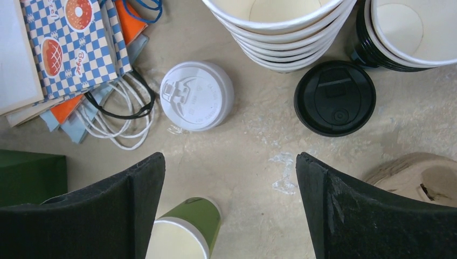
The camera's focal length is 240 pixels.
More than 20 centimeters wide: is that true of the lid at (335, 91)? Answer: no
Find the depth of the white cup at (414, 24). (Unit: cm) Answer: 23.0 centimeters, roughly.
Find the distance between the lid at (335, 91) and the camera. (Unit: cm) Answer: The camera is 26.0 centimeters from the lid at (335, 91).
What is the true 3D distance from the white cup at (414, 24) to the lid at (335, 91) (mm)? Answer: About 96 millimeters, straight-line.
